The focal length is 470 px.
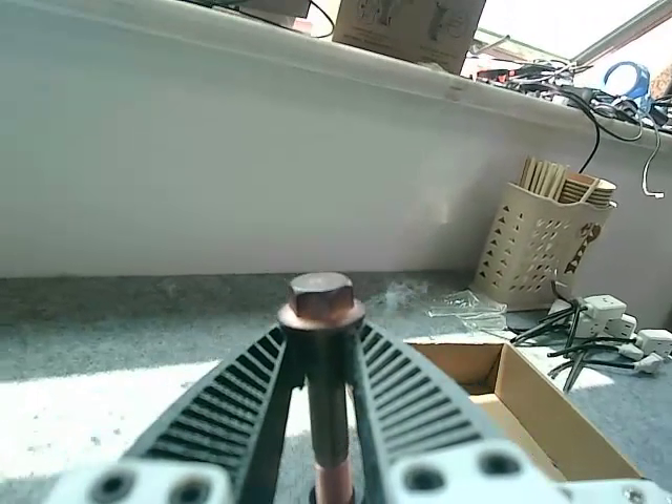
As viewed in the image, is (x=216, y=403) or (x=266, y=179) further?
(x=266, y=179)

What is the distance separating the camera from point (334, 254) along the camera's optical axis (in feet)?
1.962

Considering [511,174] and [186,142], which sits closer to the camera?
[186,142]

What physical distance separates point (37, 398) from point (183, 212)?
22.1 centimetres

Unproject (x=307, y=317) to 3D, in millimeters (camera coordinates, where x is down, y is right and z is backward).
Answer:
(15, -7, -110)

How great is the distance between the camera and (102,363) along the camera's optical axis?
0.362 m

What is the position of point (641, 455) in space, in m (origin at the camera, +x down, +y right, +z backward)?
(0.177, 0.267, -0.413)

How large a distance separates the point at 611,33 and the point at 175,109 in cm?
157.7

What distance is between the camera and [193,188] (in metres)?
0.477

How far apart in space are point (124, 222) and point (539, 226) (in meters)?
0.465

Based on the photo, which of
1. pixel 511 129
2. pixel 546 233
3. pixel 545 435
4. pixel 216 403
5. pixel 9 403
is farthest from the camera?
pixel 511 129

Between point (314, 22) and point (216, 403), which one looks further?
point (314, 22)

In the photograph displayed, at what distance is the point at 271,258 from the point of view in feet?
1.830

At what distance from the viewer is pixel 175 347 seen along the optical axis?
15.78 inches

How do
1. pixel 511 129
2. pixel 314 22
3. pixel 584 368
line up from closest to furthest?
1. pixel 314 22
2. pixel 584 368
3. pixel 511 129

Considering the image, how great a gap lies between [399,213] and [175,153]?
0.949 feet

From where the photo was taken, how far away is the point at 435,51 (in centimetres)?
56.3

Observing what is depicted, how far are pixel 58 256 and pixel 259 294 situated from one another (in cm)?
19.5

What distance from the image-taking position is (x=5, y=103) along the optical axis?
0.377 metres

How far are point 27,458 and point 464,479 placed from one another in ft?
0.980

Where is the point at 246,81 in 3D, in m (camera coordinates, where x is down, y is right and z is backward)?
(-0.164, -0.085, -0.453)

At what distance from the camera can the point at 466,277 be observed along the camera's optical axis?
0.701m

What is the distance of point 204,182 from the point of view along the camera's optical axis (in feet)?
1.573
